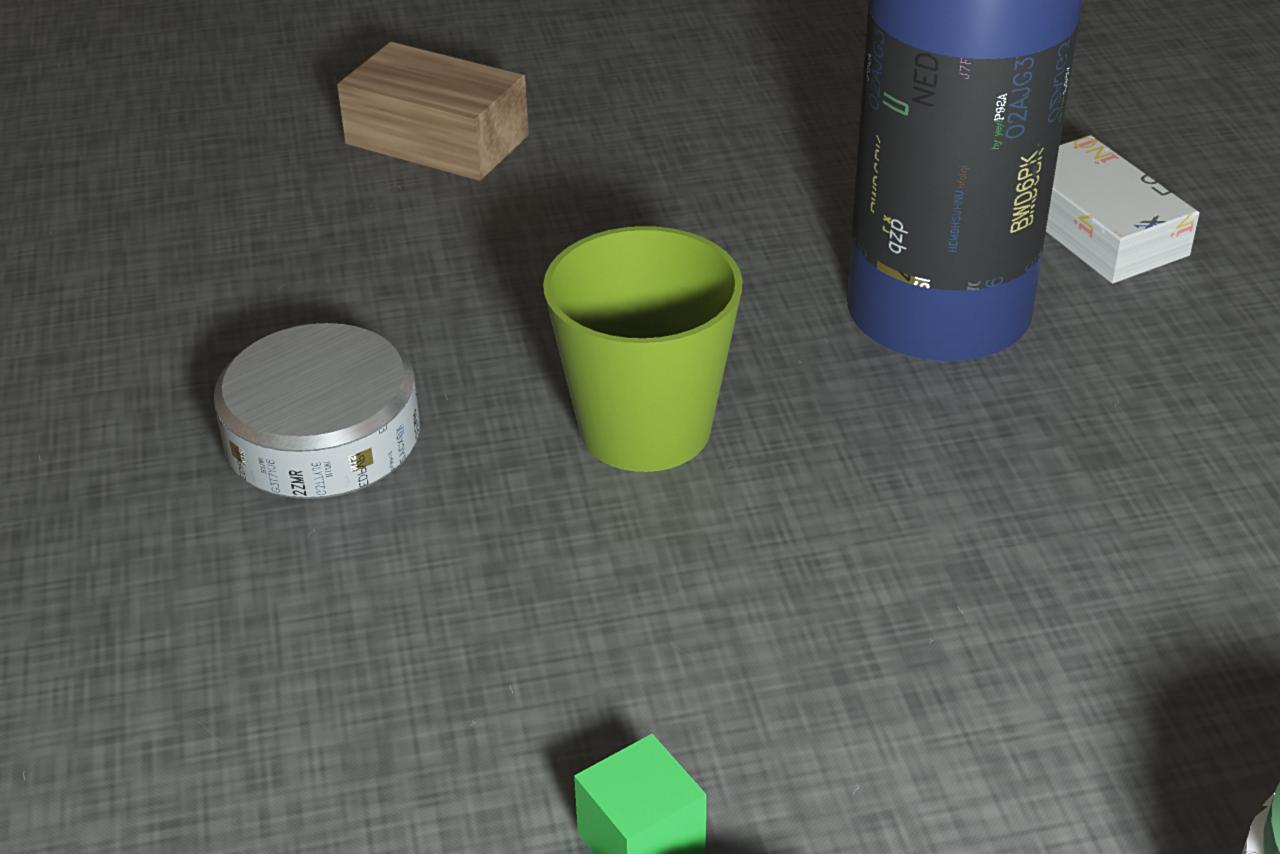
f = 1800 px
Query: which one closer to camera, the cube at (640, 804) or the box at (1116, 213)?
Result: cube
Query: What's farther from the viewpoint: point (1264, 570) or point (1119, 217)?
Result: point (1119, 217)
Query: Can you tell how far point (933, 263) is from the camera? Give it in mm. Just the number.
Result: 793
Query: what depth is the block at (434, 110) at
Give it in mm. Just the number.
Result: 933
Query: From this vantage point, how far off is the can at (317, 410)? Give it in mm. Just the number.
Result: 751
